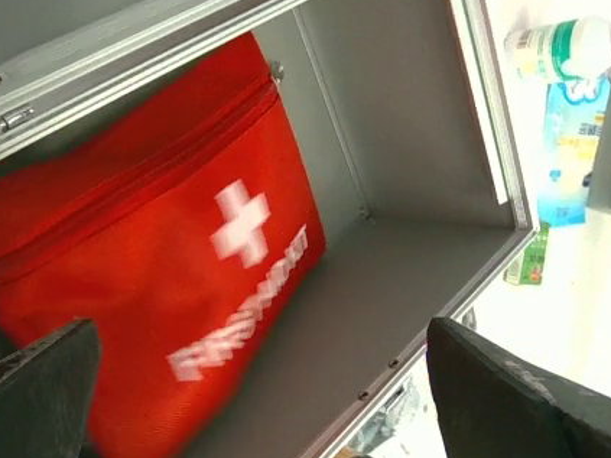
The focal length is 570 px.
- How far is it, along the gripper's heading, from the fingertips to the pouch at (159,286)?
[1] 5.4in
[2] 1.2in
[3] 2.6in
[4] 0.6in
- 3
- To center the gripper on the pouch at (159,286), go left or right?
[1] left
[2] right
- 1
